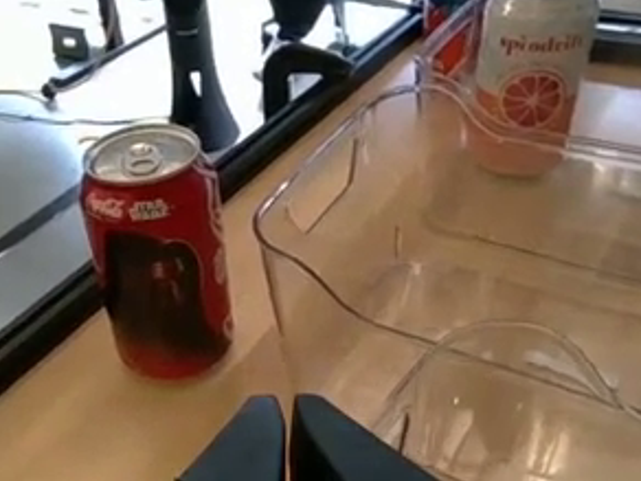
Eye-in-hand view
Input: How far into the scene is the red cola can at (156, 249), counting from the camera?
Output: 31 cm
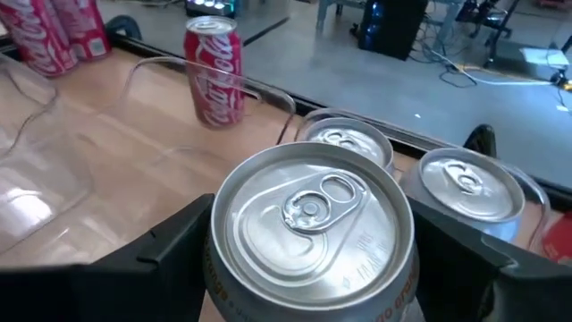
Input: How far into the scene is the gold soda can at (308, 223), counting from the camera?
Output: 8 cm
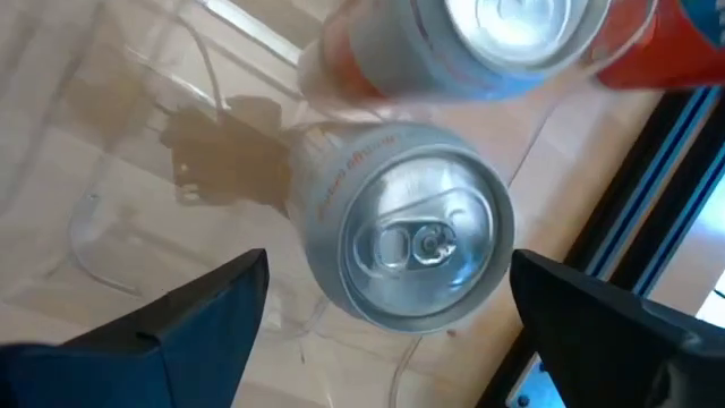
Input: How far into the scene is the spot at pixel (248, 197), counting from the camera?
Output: 22 cm
